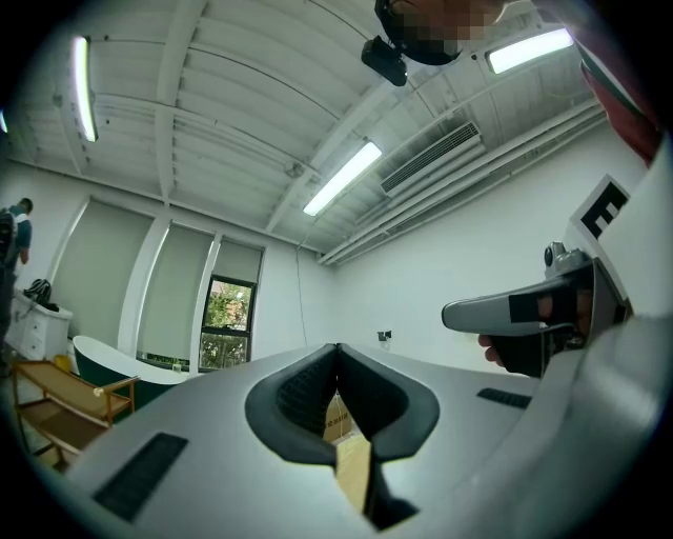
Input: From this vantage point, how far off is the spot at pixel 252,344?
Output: 233.8 centimetres
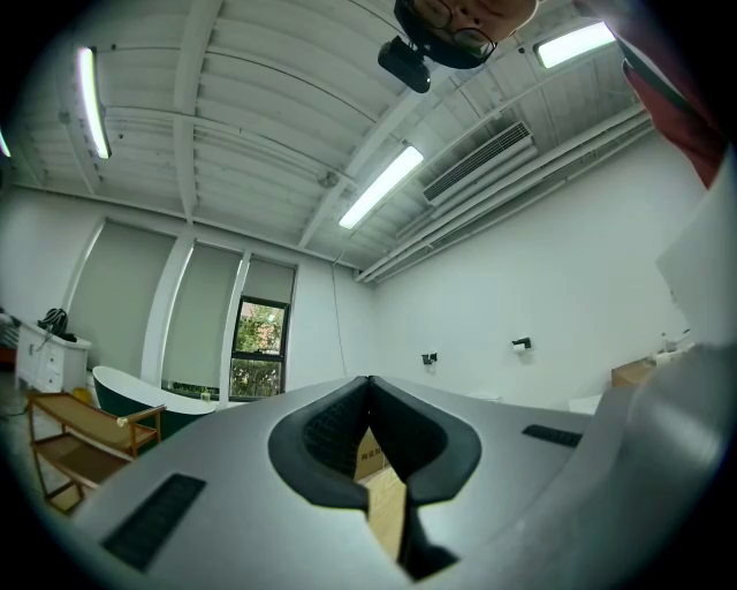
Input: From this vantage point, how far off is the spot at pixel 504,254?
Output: 188.4 centimetres
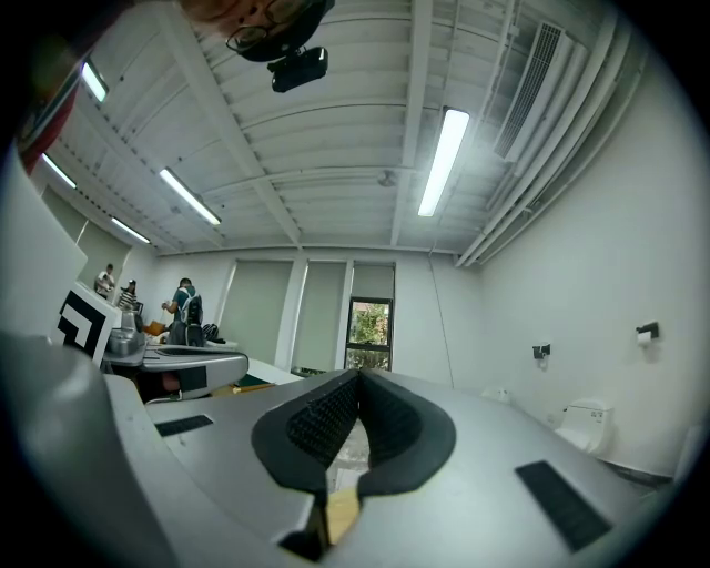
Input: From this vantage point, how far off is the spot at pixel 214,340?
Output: 243.4 centimetres
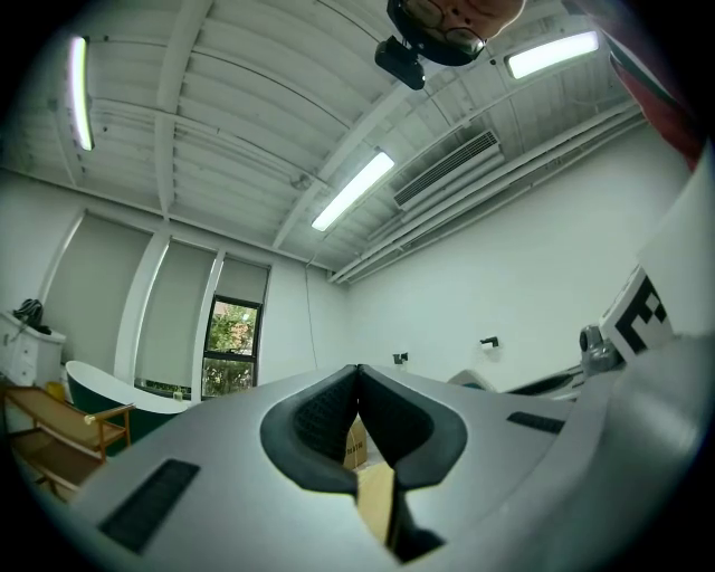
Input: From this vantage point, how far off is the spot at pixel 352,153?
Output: 162.3 centimetres
